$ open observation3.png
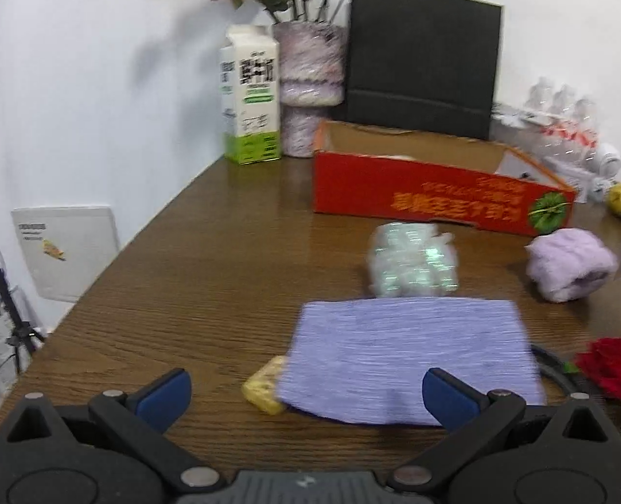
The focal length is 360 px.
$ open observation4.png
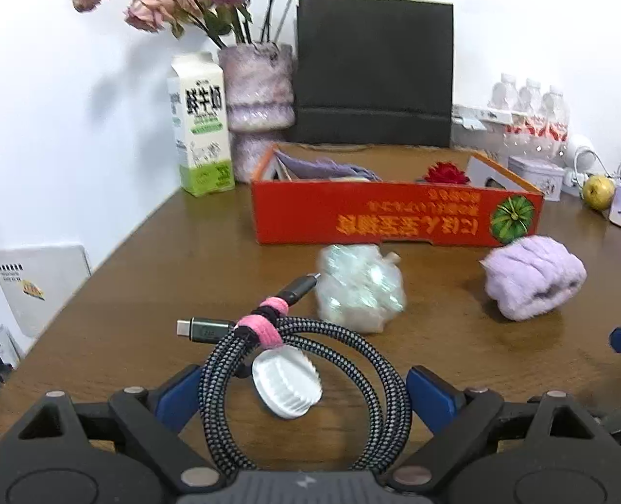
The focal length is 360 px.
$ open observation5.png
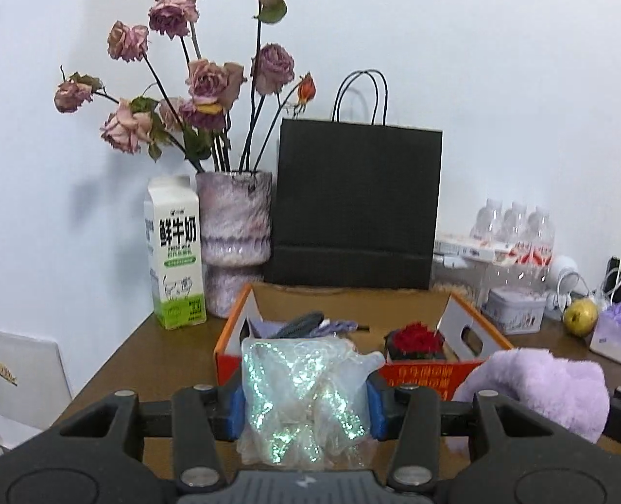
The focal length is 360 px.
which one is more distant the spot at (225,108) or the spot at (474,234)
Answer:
The spot at (474,234) is more distant.
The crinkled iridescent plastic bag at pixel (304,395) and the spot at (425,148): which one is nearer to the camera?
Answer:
the crinkled iridescent plastic bag at pixel (304,395)
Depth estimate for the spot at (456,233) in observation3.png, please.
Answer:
About 0.375 m from the camera.
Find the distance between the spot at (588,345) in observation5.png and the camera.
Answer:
It's about 0.504 m away.
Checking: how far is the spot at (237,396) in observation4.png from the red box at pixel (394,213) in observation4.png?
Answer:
approx 0.243 m
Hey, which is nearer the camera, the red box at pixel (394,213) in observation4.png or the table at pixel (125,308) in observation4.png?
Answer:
The table is nearer.
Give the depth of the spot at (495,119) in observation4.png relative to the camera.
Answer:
Roughly 0.518 m from the viewpoint.
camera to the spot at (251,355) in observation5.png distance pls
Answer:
About 0.125 m.
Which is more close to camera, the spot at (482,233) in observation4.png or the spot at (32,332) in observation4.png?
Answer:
Pretty sure it's the spot at (482,233) in observation4.png.
